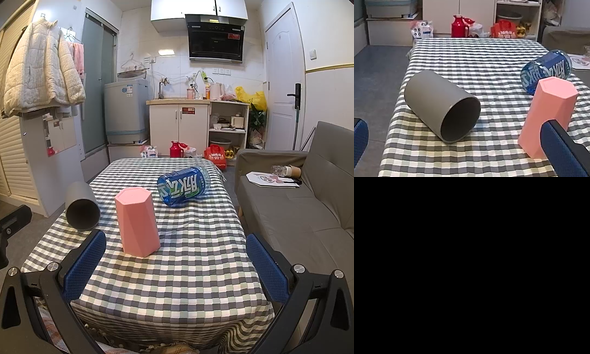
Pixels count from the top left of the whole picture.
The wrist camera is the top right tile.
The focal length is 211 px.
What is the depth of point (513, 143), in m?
0.272
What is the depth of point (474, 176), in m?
0.223
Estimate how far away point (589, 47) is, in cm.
107.5
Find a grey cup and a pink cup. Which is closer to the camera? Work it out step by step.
Grey cup: at (442, 105), depth ≈ 25.3 cm
Pink cup: at (549, 113), depth ≈ 22.2 cm
Depths: 22.2 < 25.3
Answer: pink cup
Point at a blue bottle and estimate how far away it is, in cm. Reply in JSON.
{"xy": [546, 71], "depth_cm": 34.6}
